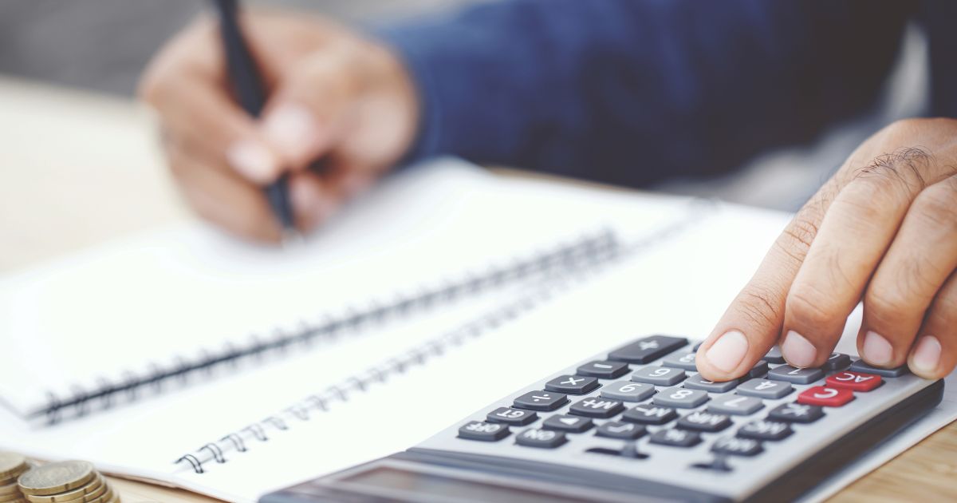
Camera-to-spiral wire binding at <324, 330> range? A rough figure will do. Don't use digits.
Answer:
Four hundred ninety-five millimetres
How far off is the calculator keypad from whoever took this picture? A rough figure will do. Don't use digits.
Answer:
Three hundred fifty-nine millimetres
Which is farther out, the spot at pixel <951, 17> or the black key at <647, 349>?
Answer:
The spot at pixel <951, 17>
